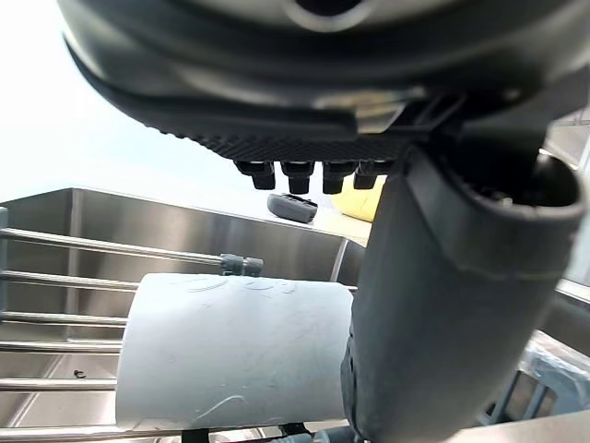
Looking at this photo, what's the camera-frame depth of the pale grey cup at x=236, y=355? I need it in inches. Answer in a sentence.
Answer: Relative to the camera, the pale grey cup at x=236, y=355 sits at a depth of 5.1 inches.
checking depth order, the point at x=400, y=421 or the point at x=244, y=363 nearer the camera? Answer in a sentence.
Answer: In this photo, of the point at x=400, y=421 and the point at x=244, y=363, the one closer to the camera is the point at x=400, y=421.
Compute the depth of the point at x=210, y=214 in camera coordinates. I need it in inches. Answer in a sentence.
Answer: Judging by eye, the point at x=210, y=214 is 15.0 inches from the camera.
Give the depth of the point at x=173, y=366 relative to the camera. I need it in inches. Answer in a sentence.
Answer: Judging by eye, the point at x=173, y=366 is 4.8 inches from the camera.
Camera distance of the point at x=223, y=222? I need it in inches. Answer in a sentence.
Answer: The camera sees the point at x=223, y=222 at a depth of 15.4 inches.
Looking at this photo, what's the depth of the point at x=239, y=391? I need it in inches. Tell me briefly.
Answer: The depth of the point at x=239, y=391 is 4.9 inches.
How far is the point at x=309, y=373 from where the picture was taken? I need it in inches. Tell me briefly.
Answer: The point at x=309, y=373 sits 5.4 inches from the camera.
